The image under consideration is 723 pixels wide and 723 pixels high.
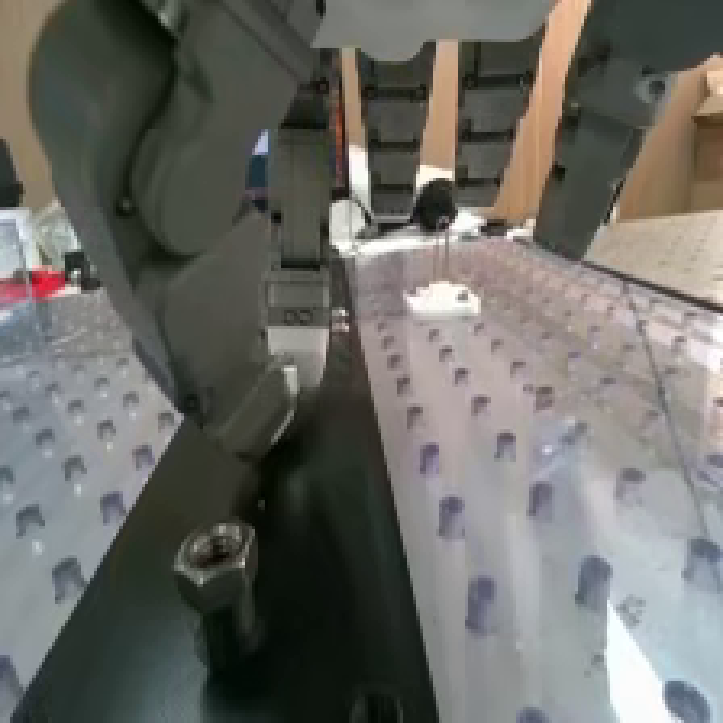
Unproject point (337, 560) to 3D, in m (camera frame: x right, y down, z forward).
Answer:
(-0.006, 0.032, 0.094)

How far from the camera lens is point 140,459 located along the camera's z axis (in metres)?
0.154

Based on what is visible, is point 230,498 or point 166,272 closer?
point 166,272

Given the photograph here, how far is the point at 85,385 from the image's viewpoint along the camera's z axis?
0.733 ft

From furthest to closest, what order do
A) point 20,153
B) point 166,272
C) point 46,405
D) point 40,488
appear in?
point 20,153, point 46,405, point 40,488, point 166,272

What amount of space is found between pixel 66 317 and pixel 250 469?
328 mm

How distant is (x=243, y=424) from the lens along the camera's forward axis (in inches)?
3.98

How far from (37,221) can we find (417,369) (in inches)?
47.41

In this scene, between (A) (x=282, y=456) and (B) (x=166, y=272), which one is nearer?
(B) (x=166, y=272)

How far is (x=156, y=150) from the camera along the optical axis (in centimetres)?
6.1

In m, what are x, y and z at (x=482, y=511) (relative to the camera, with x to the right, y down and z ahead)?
(0.030, 0.029, 0.114)

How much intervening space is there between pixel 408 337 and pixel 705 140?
336.9cm

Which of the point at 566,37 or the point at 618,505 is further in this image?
the point at 566,37

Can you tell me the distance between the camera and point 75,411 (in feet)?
0.644

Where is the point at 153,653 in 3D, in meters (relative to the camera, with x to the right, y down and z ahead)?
(-0.038, 0.039, 0.078)

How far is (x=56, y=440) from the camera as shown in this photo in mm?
174

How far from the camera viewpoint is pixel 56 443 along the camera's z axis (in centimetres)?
17.1

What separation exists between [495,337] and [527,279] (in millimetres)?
110

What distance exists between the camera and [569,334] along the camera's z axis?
21.3 centimetres

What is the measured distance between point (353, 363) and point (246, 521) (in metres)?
0.088

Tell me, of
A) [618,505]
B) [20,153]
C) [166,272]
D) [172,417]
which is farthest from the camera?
[20,153]

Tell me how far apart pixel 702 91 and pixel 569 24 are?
95.7 centimetres

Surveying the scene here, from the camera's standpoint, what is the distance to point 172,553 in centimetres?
10.0
